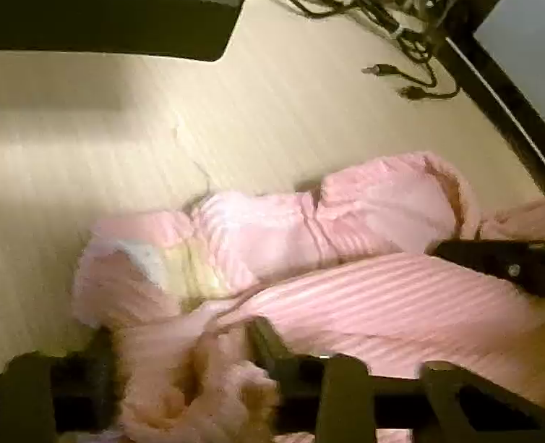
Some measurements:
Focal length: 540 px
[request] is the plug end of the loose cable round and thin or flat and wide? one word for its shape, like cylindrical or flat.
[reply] cylindrical
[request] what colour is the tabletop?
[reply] pale beige
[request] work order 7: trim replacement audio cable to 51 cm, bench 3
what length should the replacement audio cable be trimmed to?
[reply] 51 cm
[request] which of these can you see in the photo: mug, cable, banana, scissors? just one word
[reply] cable
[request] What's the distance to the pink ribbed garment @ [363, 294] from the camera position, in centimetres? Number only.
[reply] 17.3
